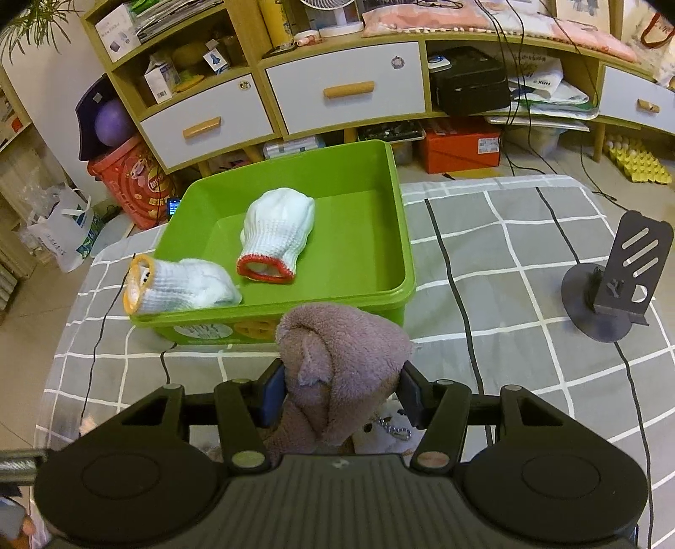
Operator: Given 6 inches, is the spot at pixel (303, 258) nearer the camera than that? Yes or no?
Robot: no
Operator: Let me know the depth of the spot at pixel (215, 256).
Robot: 14.2 inches
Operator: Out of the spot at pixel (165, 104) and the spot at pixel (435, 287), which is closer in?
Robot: the spot at pixel (435, 287)
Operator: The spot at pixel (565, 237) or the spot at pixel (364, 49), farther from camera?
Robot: the spot at pixel (364, 49)
